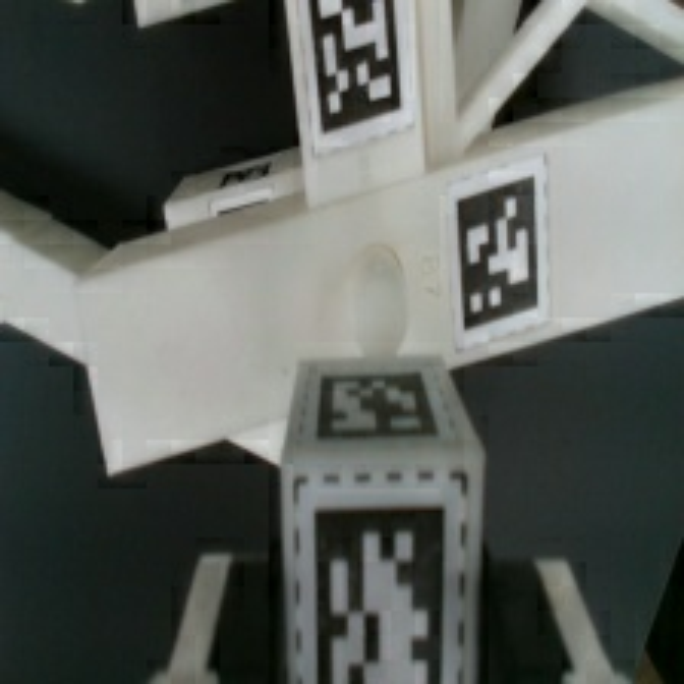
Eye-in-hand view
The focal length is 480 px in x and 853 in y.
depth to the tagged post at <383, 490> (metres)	0.072
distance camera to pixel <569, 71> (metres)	0.216
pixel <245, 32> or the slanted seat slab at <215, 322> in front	slanted seat slab at <215, 322>
